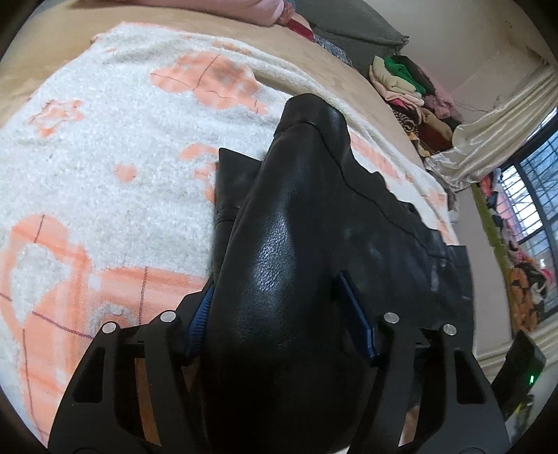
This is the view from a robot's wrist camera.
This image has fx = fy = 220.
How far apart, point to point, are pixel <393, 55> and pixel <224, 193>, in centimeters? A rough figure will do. Straight line: 198 cm.
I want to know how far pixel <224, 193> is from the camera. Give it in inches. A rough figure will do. It's 5 in away.
